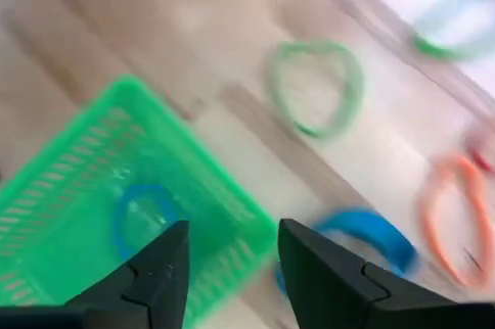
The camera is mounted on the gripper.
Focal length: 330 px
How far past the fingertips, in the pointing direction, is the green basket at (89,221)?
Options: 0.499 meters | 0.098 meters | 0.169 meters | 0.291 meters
0.098 meters
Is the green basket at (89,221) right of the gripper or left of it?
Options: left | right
left
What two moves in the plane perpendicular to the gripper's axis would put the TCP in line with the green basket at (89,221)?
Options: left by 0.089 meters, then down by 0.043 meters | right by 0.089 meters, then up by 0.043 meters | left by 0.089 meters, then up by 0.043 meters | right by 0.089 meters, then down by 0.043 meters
left by 0.089 meters, then down by 0.043 meters
